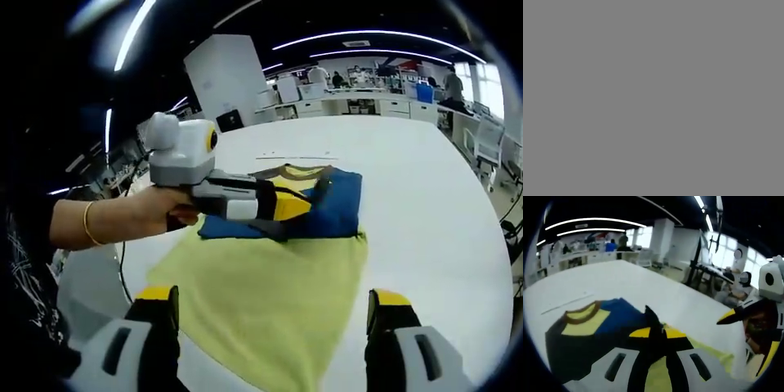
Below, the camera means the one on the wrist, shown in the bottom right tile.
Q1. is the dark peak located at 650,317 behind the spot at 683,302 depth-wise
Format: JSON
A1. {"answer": false}

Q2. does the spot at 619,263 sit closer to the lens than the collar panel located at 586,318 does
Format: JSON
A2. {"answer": false}

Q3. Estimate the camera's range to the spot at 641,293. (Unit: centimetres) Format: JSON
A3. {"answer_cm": 33.6}

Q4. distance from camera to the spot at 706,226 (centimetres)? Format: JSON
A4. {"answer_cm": 280.6}

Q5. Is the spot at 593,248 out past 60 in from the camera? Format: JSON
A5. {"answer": true}

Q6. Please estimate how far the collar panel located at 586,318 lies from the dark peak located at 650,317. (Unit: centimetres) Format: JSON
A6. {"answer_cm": 17.8}

